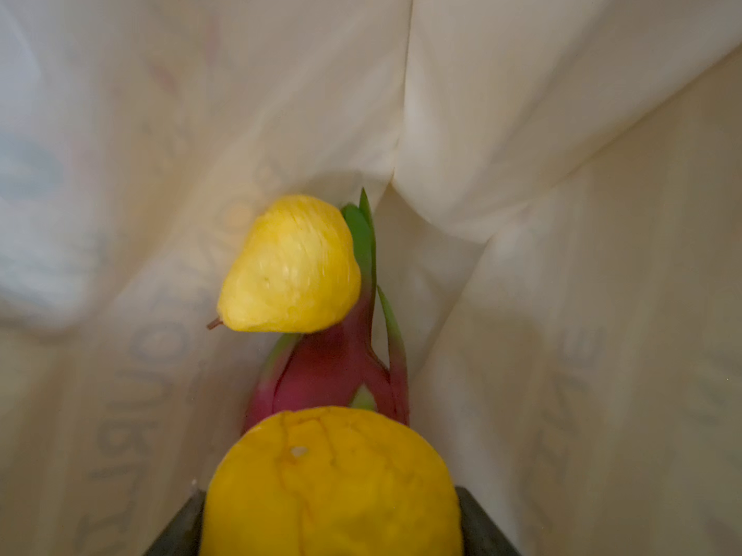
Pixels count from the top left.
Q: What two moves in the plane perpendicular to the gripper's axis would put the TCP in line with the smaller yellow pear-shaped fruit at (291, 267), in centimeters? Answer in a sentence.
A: The sideways and vertical offset from the gripper's axis to the smaller yellow pear-shaped fruit at (291, 267) is 1.3 centimeters to the left and 4.3 centimeters up.
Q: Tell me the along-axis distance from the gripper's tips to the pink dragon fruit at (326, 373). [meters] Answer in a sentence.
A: The gripper's remaining advance to be level with the pink dragon fruit at (326, 373) is 0.067 meters.
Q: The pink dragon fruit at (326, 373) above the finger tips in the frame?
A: Yes.
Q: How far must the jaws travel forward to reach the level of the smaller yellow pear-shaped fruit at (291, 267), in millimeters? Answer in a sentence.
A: The along-axis distance from the fingertips to the smaller yellow pear-shaped fruit at (291, 267) works out to 59 millimeters.
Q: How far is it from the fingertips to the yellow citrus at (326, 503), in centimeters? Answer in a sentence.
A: The yellow citrus at (326, 503) sits 2.8 centimeters from the gripper's fingertips.
